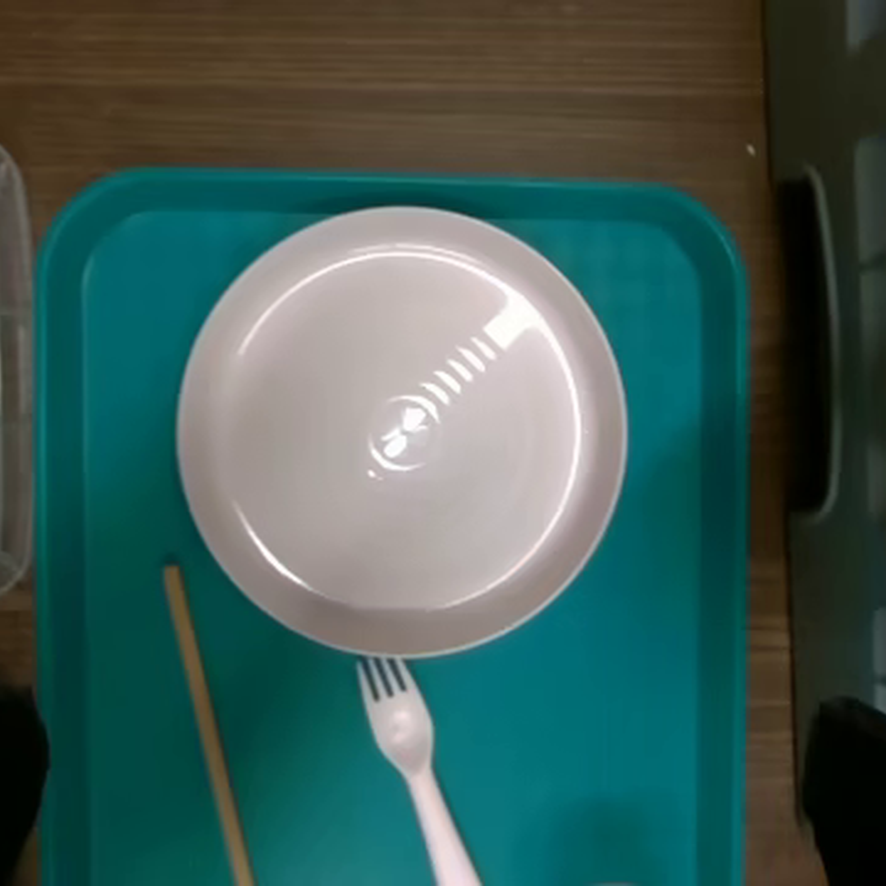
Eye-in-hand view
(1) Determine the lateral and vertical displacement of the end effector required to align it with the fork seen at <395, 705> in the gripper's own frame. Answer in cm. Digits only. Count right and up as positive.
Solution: [-1.5, -18.2]
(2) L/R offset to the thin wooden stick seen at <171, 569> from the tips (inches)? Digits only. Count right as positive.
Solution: -4.3
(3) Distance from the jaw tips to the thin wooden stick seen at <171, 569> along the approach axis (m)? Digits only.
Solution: 0.209
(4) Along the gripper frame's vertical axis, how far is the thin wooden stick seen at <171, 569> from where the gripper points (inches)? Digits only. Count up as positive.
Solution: -4.9
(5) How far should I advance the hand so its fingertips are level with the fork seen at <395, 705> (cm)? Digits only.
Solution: 19.2
